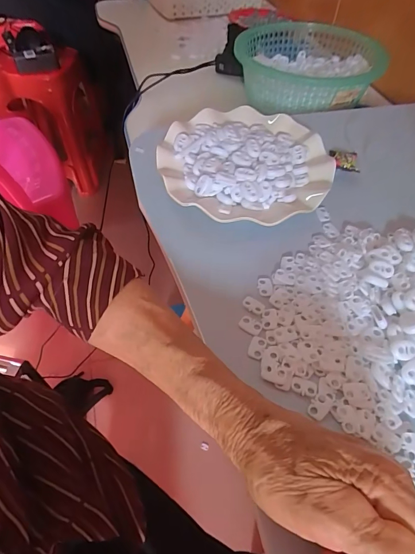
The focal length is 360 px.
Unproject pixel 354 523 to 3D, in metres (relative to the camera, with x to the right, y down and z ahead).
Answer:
(0.062, 0.104, 0.151)

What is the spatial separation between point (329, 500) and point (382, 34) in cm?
126.5

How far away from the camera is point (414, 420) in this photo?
0.812ft

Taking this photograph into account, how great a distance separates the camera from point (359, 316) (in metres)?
0.288

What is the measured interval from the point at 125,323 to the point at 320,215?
0.224m

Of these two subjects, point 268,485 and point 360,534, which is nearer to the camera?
point 360,534

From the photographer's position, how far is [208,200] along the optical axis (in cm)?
35.3

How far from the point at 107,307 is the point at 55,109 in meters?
1.329

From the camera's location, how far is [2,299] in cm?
24.9

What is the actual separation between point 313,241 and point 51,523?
33.3 centimetres

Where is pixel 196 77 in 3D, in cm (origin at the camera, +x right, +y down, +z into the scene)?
(-2.1, -38.4, 69.5)

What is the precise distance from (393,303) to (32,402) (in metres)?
0.333

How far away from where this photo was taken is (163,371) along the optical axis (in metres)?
0.237

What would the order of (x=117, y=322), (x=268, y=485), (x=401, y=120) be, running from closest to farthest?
(x=268, y=485)
(x=117, y=322)
(x=401, y=120)

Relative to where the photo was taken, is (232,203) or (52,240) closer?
(52,240)

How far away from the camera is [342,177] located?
0.402m

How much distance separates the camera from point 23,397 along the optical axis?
0.338m

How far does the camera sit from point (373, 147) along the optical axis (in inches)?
17.11

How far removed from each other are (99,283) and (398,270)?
25.0 centimetres

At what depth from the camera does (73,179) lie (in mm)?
1495

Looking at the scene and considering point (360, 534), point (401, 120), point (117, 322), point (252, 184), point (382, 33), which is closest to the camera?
point (360, 534)

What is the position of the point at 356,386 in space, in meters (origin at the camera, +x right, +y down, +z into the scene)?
(0.106, 0.078, 0.256)

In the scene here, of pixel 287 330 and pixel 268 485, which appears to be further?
pixel 287 330
